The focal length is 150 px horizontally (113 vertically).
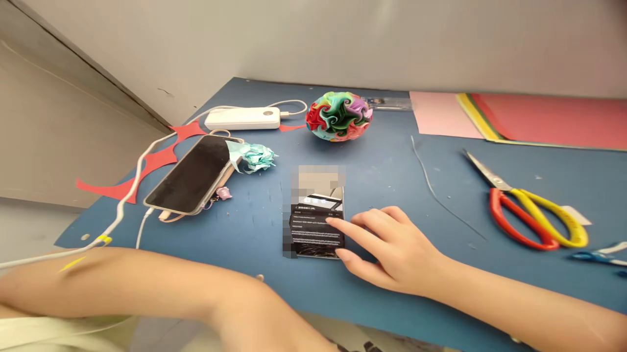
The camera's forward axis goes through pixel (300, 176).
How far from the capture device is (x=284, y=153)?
0.958ft

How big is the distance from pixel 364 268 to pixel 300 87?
1.786ft

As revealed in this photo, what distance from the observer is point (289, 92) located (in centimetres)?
42.4

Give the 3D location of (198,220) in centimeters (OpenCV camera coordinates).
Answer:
(-14.5, 8.3, 21.9)

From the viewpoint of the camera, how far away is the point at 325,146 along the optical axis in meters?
0.303

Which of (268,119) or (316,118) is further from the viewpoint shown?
(268,119)

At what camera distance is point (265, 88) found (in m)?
0.434

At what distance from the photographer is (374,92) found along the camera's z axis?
1.342ft

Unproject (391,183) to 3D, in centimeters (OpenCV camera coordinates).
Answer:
(14.7, 1.6, 25.1)

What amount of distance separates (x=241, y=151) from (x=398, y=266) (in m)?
0.257

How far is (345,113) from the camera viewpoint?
0.741 ft

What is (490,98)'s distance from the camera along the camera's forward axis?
15.02 inches

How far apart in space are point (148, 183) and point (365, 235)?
1.155 ft

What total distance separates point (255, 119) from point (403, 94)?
0.391 m

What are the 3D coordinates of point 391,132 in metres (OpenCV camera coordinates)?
(0.188, -0.118, 0.319)

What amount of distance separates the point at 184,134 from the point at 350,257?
1.320 ft

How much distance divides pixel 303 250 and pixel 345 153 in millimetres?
219

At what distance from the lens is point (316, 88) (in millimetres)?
440

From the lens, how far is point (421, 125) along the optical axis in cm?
32.8
